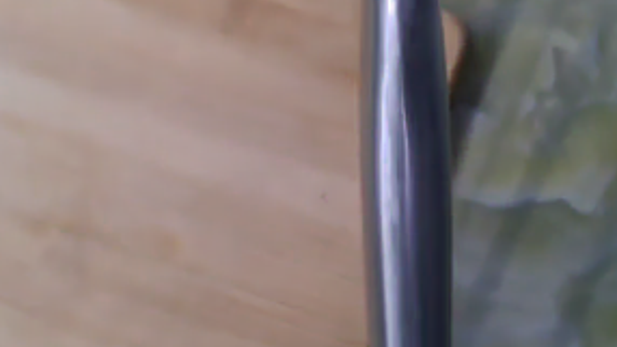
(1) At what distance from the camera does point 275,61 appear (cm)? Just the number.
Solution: 41.4
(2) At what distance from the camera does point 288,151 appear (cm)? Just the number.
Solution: 41.5
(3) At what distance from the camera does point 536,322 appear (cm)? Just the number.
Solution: 41.3
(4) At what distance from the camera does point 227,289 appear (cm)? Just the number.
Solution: 42.6
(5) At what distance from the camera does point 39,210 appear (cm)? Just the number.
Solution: 44.2
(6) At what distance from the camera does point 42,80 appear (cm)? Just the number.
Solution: 43.7
